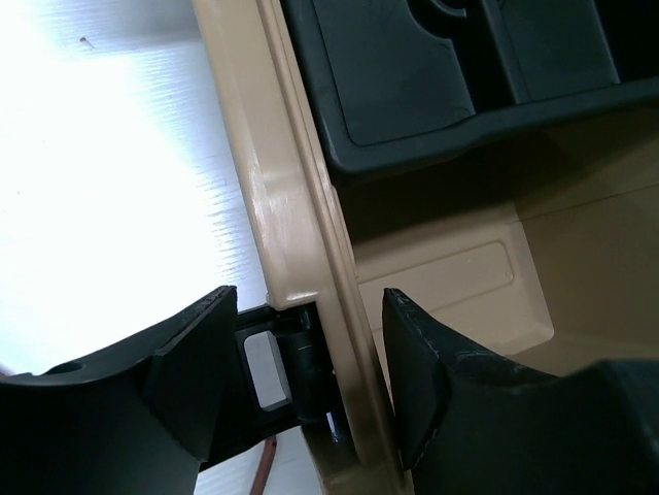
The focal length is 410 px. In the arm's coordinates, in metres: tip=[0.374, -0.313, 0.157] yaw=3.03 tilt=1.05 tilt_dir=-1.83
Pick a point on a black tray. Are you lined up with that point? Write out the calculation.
Black tray: at (413, 81)
Going straight down, the gripper lands at: (307, 296)
Error right in the image: about 0.048 m
Error up in the image: about 0.097 m
Image right, in the arm's axes = (cos(yaw), sin(yaw)) = (cos(3.03), sin(3.03)) = (-0.994, 0.111)
Image up, in the arm's axes = (-sin(yaw), cos(yaw)) = (-0.111, -0.994)
Move = error right * image right + error up * image up = 0.048 * (-0.994, 0.111) + 0.097 * (-0.111, -0.994) = (-0.058, -0.091) m
New position = tip + move = (0.374, -0.313) + (-0.058, -0.091) = (0.316, -0.404) m
Distance to move = sqrt((-0.058)^2 + (-0.091)^2) = 0.108 m
Lined up (within 0.02 m)? 0.108 >= 0.02, so no
